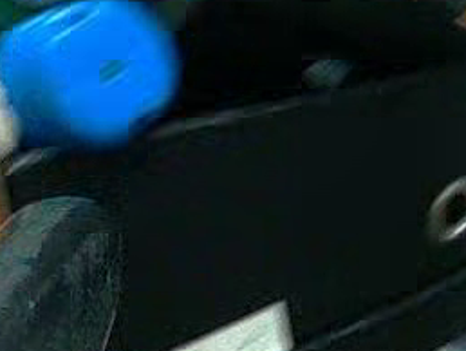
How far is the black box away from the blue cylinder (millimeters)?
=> Just about 102 millimetres.
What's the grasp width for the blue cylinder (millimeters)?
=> Just about 47 millimetres.
